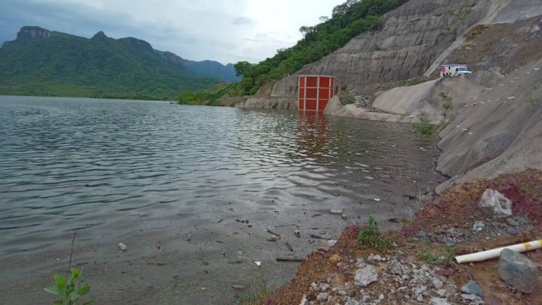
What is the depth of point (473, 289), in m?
4.367
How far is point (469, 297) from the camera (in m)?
4.250
